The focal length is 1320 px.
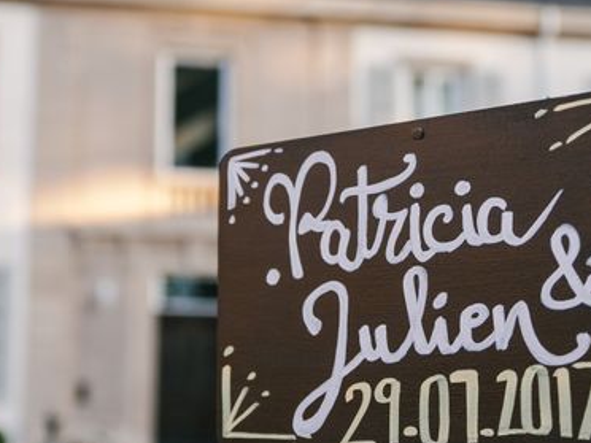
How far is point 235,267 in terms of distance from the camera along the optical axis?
307cm

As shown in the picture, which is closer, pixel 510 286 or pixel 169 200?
pixel 510 286

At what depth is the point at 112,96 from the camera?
15.5 meters

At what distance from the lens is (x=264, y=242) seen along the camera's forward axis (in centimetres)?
304

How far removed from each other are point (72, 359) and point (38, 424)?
822 millimetres

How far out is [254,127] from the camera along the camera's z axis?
619 inches

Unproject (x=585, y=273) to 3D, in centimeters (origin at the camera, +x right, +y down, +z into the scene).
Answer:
(54, 10, 248)

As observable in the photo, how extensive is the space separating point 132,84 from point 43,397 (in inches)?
149

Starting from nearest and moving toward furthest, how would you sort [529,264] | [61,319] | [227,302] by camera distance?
[529,264] < [227,302] < [61,319]

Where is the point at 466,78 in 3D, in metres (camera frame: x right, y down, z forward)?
(2.14, -1.80, 16.57)

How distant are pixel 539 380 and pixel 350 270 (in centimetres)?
53

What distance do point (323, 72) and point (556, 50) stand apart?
10.2 feet

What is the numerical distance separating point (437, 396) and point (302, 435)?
0.35 meters

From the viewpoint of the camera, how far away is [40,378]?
14.7 m

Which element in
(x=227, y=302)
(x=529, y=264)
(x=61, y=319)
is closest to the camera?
(x=529, y=264)

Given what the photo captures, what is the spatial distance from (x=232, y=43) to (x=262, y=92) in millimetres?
705

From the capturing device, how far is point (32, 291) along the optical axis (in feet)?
49.0

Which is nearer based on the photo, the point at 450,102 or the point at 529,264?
the point at 529,264

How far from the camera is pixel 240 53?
15.9 m

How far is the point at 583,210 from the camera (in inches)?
98.8

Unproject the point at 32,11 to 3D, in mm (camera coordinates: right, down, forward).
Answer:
(-3089, -2463, 15346)

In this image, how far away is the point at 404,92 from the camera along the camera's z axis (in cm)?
1632

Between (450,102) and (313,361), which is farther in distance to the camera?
(450,102)
